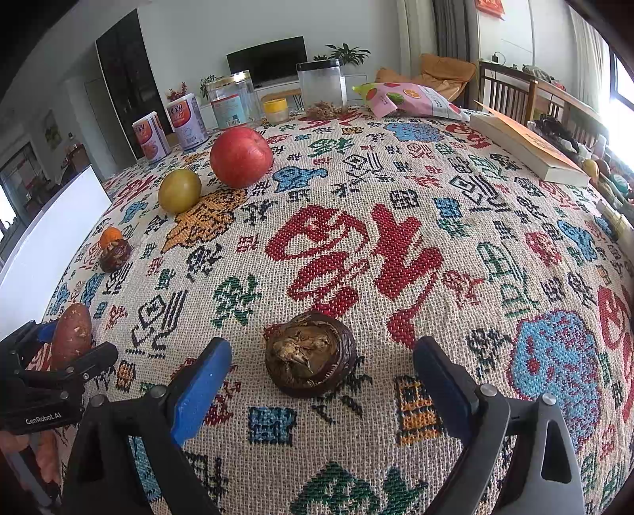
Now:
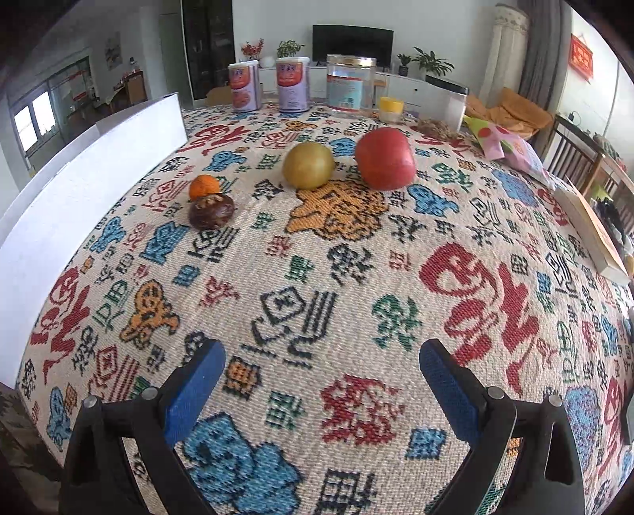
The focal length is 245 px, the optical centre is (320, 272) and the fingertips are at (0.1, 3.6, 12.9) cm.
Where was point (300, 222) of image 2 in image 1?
[172, 241]
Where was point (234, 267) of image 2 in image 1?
[126, 293]
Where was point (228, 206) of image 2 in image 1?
[122, 247]
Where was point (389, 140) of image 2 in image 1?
[227, 139]
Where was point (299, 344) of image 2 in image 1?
[158, 339]
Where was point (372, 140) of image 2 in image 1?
[216, 146]
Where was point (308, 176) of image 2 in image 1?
[173, 200]
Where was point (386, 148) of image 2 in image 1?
[225, 148]
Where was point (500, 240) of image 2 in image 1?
[373, 183]
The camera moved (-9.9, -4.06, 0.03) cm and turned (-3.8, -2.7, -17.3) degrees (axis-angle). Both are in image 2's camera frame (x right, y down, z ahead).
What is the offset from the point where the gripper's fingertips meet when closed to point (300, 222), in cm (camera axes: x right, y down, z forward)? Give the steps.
Match in image 1: (172, 241)
Lens distortion: too large to triangulate
Depth by eye ≈ 20.6 cm
Right of the camera ≈ -1.8 cm
Down from the camera ≈ -4.3 cm
From the fingertips = (right, down, depth) - fingertips = (-1.8, -4.3, 20.6) - (0.1, 3.6, 12.9) = (-1.9, -7.9, 7.7) cm
Between the fingers? no
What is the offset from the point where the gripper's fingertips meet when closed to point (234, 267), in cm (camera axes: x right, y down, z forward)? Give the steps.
Match in image 1: (126, 293)
Lens distortion: too large to triangulate
Depth by eye ≈ 17.8 cm
Right of the camera ≈ -6.5 cm
Down from the camera ≈ -0.4 cm
From the fingertips = (right, down, depth) - fingertips = (-6.5, -0.4, 17.8) - (0.1, 3.6, 12.9) = (-6.6, -4.0, 4.9) cm
Between the fingers? no
